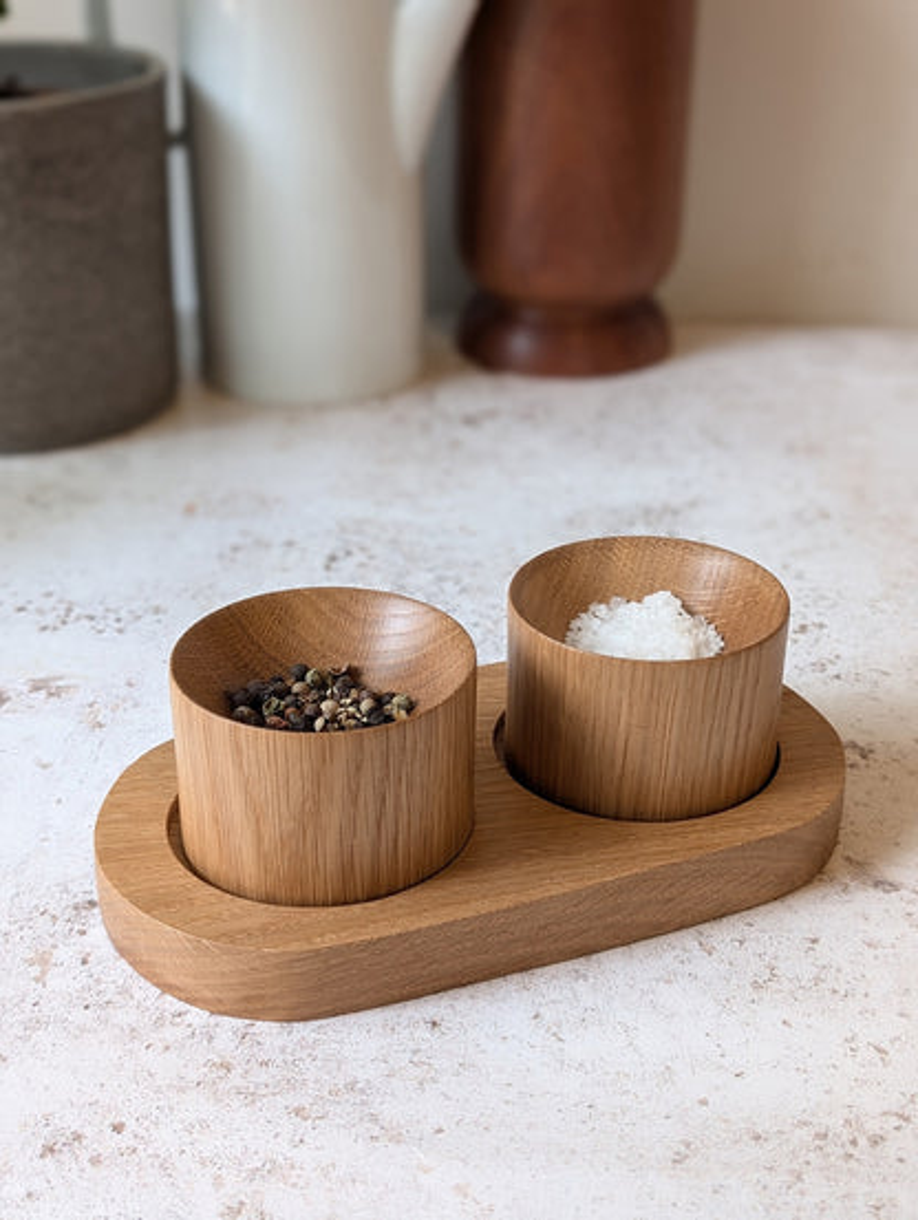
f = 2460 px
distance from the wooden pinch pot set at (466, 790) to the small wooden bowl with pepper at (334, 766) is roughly 44 mm
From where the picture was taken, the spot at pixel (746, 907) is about 567 mm away.
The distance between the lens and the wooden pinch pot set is 550 mm.
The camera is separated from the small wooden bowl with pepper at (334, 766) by 517 mm.
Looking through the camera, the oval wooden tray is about 537 mm away.
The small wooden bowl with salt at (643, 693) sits 547 mm from the camera.
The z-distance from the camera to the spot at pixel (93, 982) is 543 mm.
